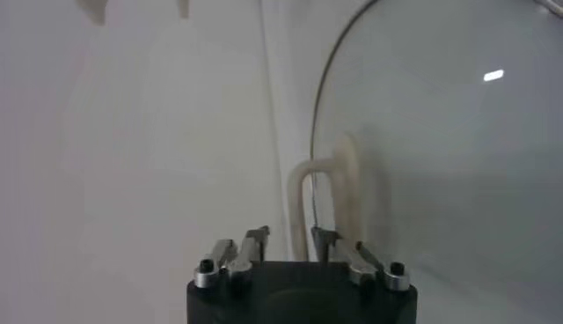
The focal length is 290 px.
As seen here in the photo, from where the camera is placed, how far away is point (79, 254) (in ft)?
1.531

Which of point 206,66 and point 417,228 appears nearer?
point 417,228

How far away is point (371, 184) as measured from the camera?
0.251m

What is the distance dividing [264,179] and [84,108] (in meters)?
0.313

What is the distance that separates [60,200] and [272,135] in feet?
1.180

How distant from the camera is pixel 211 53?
0.499 meters

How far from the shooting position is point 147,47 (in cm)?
47.6

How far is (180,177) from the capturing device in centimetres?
49.6

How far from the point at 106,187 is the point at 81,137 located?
0.290 ft

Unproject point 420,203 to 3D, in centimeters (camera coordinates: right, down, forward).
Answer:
(8.4, 2.4, 17.5)

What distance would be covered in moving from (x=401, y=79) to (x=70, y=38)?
509mm

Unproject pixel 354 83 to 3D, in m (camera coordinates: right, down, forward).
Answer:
(0.057, -0.064, 0.230)

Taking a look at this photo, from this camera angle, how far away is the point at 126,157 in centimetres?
47.6

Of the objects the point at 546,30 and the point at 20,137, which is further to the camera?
the point at 20,137

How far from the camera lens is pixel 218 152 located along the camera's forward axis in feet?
1.668

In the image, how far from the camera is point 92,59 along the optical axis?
45.8 centimetres

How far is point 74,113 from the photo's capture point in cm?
45.6

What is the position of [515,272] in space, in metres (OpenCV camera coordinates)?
(0.101, 0.047, 0.124)

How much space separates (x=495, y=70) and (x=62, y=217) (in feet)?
1.875

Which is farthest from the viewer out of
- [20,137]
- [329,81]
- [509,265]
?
[20,137]

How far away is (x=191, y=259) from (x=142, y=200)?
13.1 centimetres

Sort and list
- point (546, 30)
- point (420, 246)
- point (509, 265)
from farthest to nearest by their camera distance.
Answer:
point (420, 246) → point (509, 265) → point (546, 30)

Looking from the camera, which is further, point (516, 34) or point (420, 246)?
point (420, 246)
